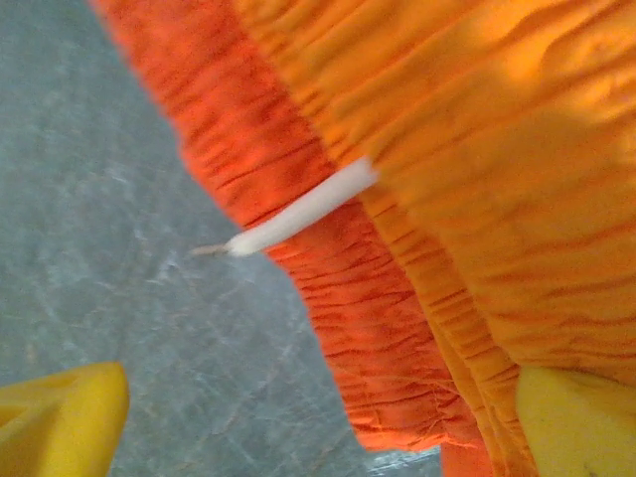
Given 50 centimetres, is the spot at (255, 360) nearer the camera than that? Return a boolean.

true

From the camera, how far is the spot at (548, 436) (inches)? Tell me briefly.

The z-distance from the camera to the spot at (548, 436) is 3.0 inches.

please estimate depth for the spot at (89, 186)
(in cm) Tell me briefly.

The spot at (89, 186) appears at a camera distance of 25.8 centimetres.

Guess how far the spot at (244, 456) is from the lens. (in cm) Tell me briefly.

The spot at (244, 456) has a depth from the camera of 22.6 centimetres.

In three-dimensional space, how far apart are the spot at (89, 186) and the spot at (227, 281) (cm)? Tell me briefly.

The real-world distance between the spot at (89, 186) and the spot at (227, 281) is approximately 12.8 centimetres.

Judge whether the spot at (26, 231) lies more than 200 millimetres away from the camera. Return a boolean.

true

